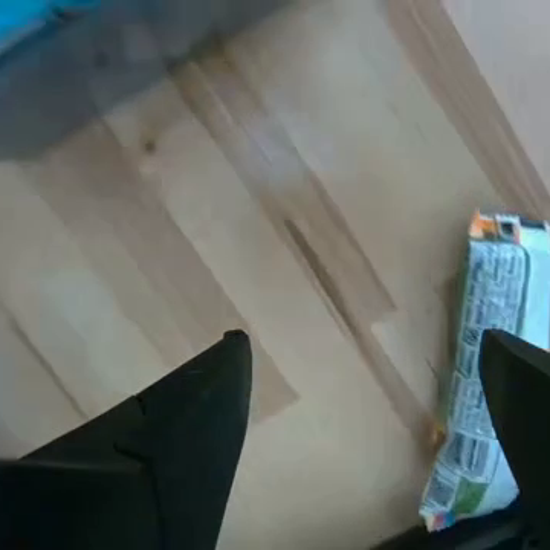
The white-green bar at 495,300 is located 3.3in from the end effector's fingertips.
